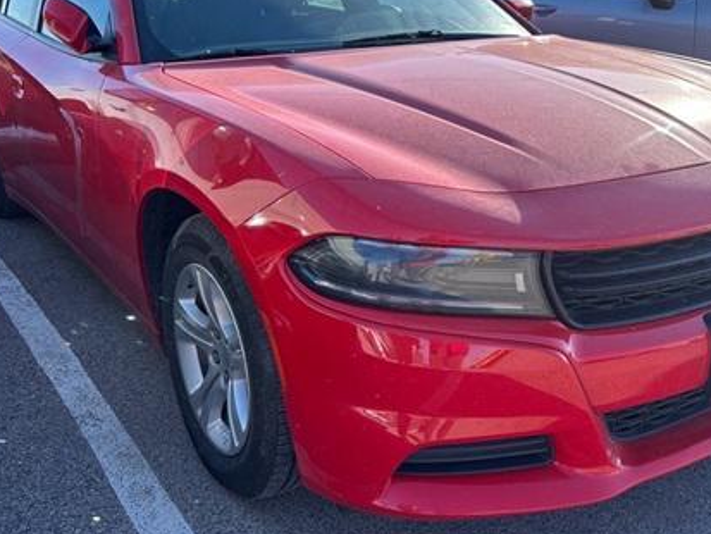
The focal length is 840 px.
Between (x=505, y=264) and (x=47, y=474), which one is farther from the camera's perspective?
(x=47, y=474)

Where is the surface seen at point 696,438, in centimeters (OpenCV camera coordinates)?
(78, 39, 191)

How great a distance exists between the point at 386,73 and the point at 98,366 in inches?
60.3

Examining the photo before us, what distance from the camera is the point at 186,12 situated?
9.41 ft

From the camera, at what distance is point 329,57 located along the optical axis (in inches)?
107

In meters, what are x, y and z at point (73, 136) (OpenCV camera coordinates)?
(-1.00, -0.46, 3.05)

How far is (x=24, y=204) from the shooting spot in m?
4.13

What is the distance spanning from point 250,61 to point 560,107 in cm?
103

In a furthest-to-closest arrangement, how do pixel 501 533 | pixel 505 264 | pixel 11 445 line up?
1. pixel 11 445
2. pixel 501 533
3. pixel 505 264

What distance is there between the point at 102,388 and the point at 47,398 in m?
0.18

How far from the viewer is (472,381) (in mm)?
1701

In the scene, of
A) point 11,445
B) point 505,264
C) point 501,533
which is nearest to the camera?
point 505,264

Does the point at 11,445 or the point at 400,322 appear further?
the point at 11,445

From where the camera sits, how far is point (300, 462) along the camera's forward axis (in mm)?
1985

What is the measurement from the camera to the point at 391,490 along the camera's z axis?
182cm

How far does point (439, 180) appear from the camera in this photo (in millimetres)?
1766

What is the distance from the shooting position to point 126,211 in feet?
8.71

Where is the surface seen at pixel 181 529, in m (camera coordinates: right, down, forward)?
(-0.44, 0.67, 2.25)

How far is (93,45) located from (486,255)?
181 cm

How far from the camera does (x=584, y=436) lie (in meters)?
1.77

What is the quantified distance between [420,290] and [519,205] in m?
0.27

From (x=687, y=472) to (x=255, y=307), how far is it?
51.1 inches

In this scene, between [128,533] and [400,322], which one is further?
[128,533]
